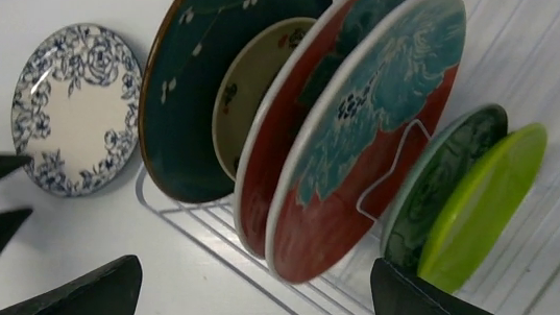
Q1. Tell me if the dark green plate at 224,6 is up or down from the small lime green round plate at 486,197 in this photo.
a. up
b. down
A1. a

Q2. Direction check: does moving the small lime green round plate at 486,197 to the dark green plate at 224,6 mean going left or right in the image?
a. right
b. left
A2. b

